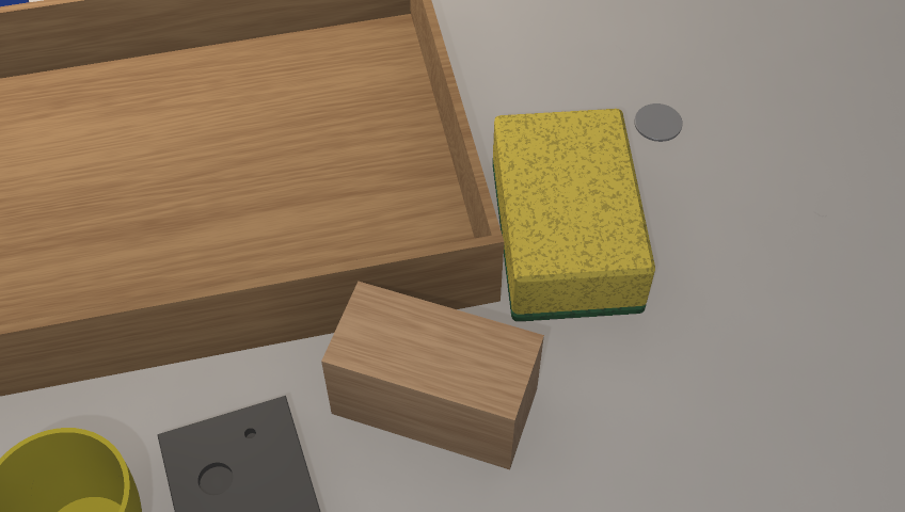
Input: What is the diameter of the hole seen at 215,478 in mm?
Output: 15
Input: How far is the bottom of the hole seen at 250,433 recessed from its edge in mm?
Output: 5
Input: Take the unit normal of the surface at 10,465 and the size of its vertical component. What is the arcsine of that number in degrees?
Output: 1
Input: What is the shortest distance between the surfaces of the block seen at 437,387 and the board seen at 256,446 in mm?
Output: 18
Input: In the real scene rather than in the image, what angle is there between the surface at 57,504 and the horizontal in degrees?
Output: 68
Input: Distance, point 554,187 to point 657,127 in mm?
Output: 98
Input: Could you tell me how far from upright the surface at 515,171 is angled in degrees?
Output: 90
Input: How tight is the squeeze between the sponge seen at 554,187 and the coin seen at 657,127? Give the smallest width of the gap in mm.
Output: 21
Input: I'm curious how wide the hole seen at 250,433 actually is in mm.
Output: 5
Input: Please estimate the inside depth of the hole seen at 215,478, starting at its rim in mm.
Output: 4
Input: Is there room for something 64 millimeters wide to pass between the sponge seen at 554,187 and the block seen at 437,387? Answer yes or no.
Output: No
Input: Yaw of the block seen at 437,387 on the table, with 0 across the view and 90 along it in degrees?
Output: 19
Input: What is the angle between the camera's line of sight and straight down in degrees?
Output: 34
